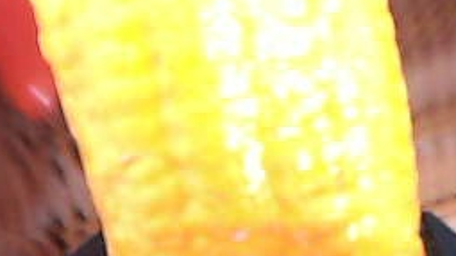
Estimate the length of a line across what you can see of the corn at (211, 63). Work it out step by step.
Physical size ~ 4.0 cm
Endpoints: (63, 101), (389, 18)
Size in the image = sqrt((389 - 63)**2 + (101 - 18)**2) = 336 px
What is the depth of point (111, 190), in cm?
9.4
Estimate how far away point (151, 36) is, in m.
0.09
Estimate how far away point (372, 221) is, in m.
0.09
